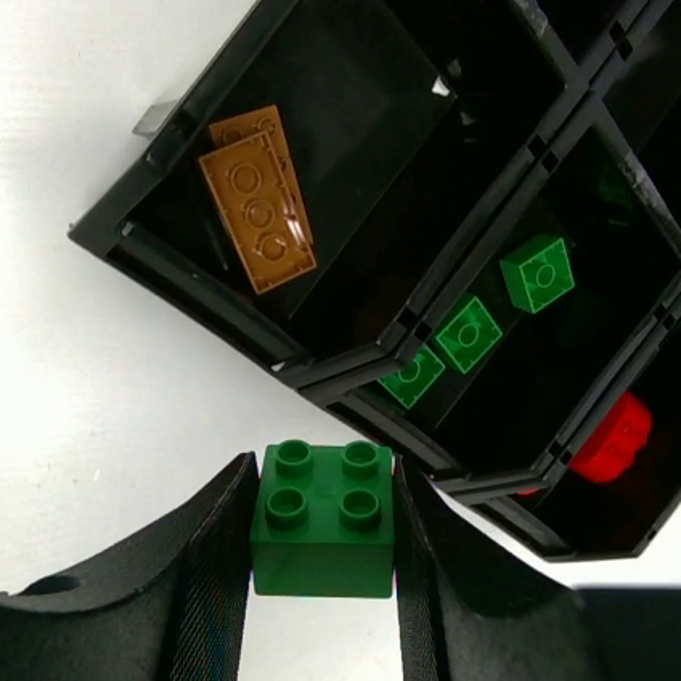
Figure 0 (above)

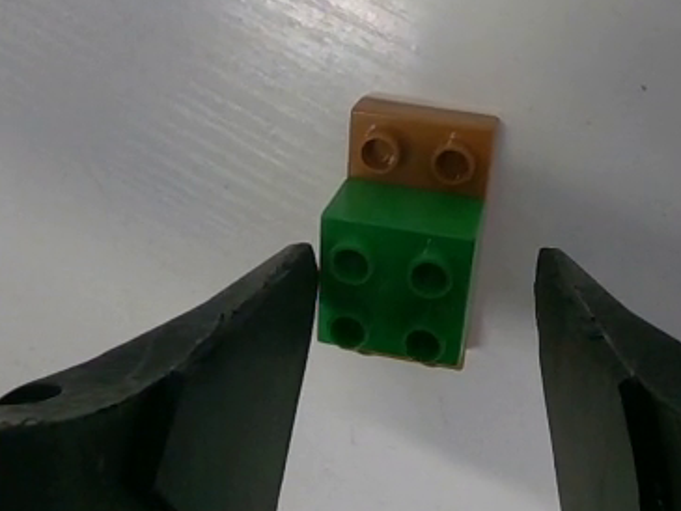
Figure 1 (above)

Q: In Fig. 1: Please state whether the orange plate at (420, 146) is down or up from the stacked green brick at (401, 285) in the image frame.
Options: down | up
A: up
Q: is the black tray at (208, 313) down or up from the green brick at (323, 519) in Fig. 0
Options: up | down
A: up
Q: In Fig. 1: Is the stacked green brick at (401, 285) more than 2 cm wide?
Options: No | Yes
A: Yes
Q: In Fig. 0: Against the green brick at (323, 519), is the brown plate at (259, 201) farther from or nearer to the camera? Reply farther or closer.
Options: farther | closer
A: farther
